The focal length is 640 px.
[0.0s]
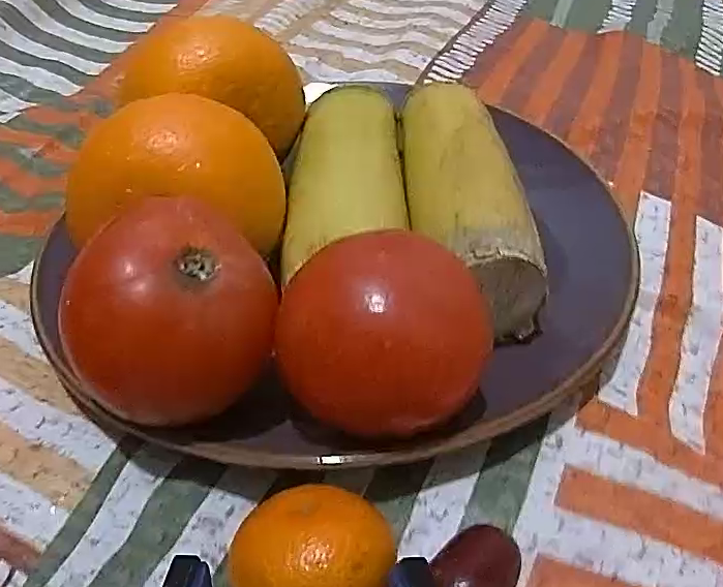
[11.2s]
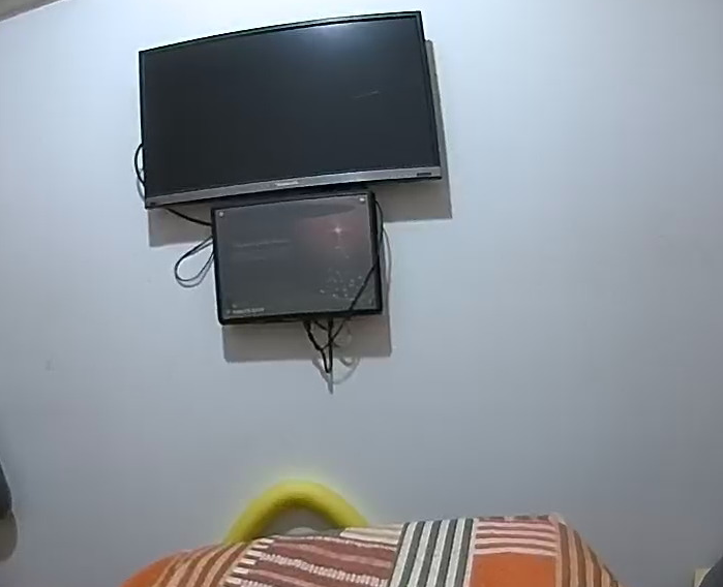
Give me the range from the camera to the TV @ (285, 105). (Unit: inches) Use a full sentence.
The distance between the camera and the TV @ (285, 105) comes out to 59.5 inches.

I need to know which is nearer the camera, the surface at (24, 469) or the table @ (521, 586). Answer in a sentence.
Comparing the surface at (24, 469) with the table @ (521, 586), the nearer to the camera is the table @ (521, 586).

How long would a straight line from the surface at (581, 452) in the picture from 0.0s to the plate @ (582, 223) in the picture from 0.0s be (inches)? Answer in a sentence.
The Euclidean distance from the surface at (581, 452) in the picture from 0.0s to the plate @ (582, 223) in the picture from 0.0s measures 3.2 inches.

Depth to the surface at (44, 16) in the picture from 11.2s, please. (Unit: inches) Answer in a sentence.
The distance between the lens and the surface at (44, 16) in the picture from 11.2s is 64.5 inches.

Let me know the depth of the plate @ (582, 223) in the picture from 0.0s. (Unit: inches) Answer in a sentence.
The plate @ (582, 223) in the picture from 0.0s is at a depth of 7.9 inches.

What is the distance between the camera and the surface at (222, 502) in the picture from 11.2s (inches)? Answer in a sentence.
The distance between the lens and the surface at (222, 502) in the picture from 11.2s is 61.7 inches.

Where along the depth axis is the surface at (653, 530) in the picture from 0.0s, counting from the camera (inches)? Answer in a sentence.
The surface at (653, 530) in the picture from 0.0s is at a depth of 5.4 inches.

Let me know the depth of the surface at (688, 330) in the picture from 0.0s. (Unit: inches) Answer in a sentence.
Judging by eye, the surface at (688, 330) in the picture from 0.0s is 7.3 inches from the camera.

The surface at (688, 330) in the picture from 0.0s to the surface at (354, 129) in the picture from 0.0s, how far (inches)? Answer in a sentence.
From the surface at (688, 330) in the picture from 0.0s to the surface at (354, 129) in the picture from 0.0s it is 5.0 inches.

